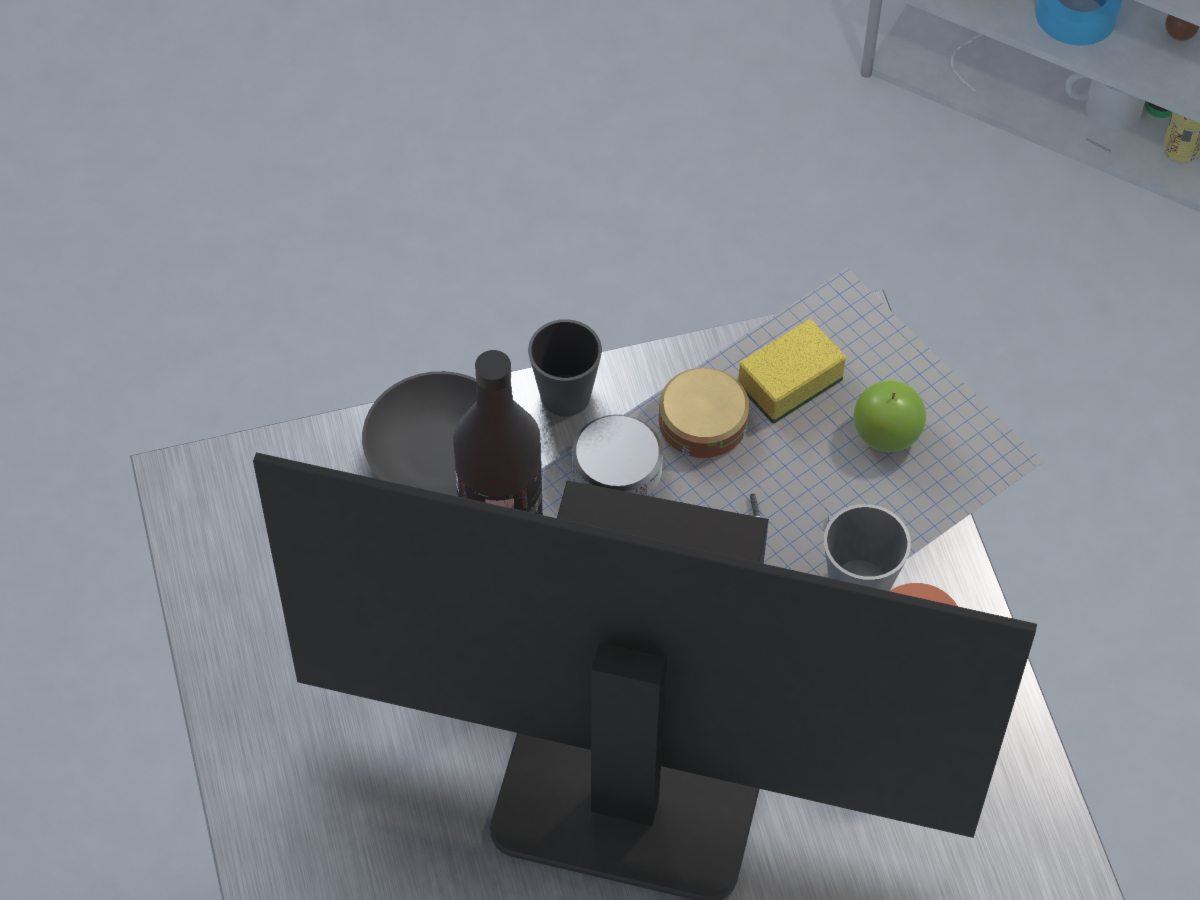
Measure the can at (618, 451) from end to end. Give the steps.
Real size ≈ 8.5 cm
Edge pixels: (573, 443), (662, 460)
Size in pixels = sqrt((662 - 573)^2 + (460 - 443)^2) = 91 px
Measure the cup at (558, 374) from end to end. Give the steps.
Real size ≈ 9.0 cm
Edge pixels: (549, 411), (572, 320)
Size in pixels = sqrt((572 - 549)^2 + (411 - 320)^2) = 94 px
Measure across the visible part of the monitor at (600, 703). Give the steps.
Real size ≈ 59.3 cm
Edge pixels: (288, 635), (988, 788)
Size in pixels = sqrt((988 - 288)^2 + (788 - 635)^2) = 717 px
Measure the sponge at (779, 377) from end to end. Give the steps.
Real size ≈ 9.5 cm
Edge pixels: (749, 397), (833, 344)
Size in pixels = sqrt((833 - 749)^2 + (397 - 344)^2) = 99 px
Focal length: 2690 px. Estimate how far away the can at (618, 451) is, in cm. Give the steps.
Depth = focal length * real size / size in pixels = 2690 * 8.5 / 91 = 251.3 cm
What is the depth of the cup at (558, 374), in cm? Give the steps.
Depth = focal length * real size / size in pixels = 2690 * 9.0 / 94 = 257.6 cm
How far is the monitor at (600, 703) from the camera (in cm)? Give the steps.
Depth = focal length * real size / size in pixels = 2690 * 59.3 / 717 = 222.5 cm
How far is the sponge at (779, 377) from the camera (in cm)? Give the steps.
Depth = focal length * real size / size in pixels = 2690 * 9.5 / 99 = 258.1 cm
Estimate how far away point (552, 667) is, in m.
2.19
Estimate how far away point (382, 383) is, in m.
3.67
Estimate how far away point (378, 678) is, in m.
2.29
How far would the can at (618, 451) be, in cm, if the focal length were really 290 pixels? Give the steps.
Depth = focal length * real size / size in pixels = 290 * 8.5 / 91 = 27.1 cm
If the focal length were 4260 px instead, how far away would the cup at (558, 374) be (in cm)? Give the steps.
Depth = focal length * real size / size in pixels = 4260 * 9.0 / 94 = 407.9 cm
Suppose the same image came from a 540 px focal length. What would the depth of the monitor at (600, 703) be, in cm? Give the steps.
Depth = focal length * real size / size in pixels = 540 * 59.3 / 717 = 44.7 cm
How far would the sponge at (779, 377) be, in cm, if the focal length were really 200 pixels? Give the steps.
Depth = focal length * real size / size in pixels = 200 * 9.5 / 99 = 19.2 cm
